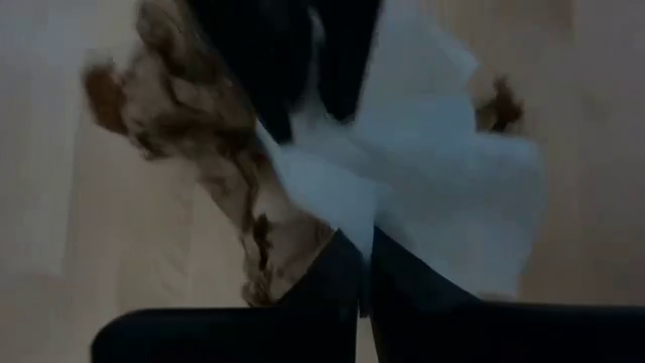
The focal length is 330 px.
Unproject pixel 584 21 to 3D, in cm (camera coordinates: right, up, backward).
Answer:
(10.5, 6.7, -13.2)

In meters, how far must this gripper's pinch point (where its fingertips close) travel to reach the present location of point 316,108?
0.047

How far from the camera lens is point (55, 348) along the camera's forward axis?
199 mm

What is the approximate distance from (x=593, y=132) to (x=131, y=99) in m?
0.208

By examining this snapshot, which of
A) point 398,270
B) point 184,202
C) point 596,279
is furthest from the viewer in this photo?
point 184,202

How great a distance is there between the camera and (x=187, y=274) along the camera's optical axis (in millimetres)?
178

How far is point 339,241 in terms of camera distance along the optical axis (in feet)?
0.282

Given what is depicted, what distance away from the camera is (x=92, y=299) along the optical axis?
19.4cm

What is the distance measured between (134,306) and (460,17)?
0.237 m

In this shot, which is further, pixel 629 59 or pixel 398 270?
pixel 629 59

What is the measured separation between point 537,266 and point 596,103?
71 mm

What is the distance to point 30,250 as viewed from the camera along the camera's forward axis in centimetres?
21.1

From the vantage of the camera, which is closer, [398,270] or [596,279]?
[398,270]

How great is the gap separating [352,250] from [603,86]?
0.417 ft

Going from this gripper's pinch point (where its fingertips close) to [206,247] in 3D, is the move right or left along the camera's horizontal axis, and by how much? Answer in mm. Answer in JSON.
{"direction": "left", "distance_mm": 81}

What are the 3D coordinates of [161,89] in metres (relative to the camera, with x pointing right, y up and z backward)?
(-0.083, 0.044, -0.153)

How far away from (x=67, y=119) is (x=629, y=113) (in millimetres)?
315

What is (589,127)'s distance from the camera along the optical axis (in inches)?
5.03

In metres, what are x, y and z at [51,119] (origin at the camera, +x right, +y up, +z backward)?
(-0.198, 0.043, -0.221)

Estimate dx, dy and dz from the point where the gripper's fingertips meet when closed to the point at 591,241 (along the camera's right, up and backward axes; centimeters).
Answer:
(9.2, -0.6, -1.5)

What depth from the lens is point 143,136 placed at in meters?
0.163

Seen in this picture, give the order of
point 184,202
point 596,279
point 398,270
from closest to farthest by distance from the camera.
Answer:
point 398,270, point 596,279, point 184,202

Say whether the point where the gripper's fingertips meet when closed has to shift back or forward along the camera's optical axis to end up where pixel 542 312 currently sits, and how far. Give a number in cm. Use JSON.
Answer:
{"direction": "back", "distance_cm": 7.5}

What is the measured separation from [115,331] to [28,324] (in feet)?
0.841

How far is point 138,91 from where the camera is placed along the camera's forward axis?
0.155 m

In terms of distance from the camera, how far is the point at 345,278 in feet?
0.217

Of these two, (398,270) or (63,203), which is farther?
(63,203)
